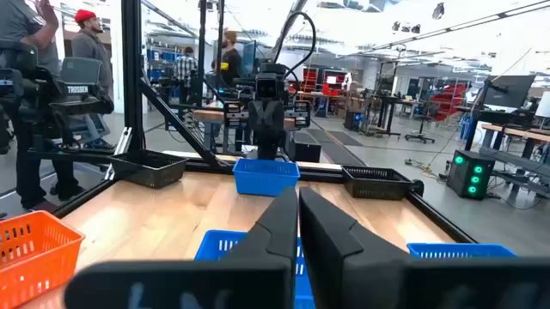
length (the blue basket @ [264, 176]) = 142 mm
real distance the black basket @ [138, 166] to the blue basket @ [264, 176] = 283 mm
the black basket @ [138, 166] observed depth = 620 mm
